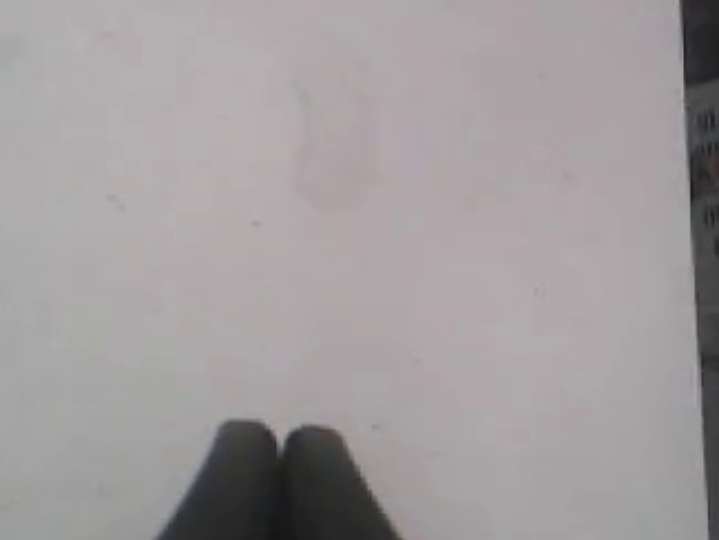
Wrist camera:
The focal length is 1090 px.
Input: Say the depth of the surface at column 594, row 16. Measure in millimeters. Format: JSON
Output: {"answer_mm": 385}
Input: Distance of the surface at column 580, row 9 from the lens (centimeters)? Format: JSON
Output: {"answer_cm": 38.2}
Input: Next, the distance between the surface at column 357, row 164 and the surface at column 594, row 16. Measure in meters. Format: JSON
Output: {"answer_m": 0.115}
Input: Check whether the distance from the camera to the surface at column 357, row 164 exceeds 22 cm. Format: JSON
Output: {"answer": true}
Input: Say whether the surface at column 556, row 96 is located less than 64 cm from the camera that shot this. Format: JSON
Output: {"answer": true}
